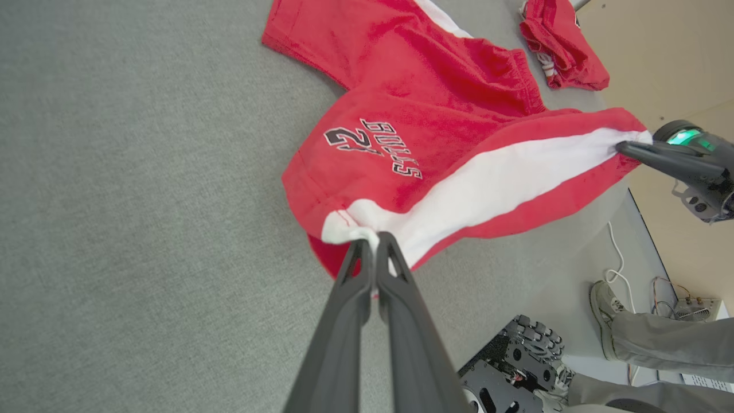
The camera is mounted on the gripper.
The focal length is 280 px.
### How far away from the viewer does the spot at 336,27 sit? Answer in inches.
11 in

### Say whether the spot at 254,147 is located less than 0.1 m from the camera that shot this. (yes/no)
no

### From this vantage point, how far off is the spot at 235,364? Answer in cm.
18 cm

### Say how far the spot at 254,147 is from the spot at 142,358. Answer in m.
0.16 m

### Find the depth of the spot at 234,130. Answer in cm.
22 cm

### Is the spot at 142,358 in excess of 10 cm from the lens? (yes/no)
yes

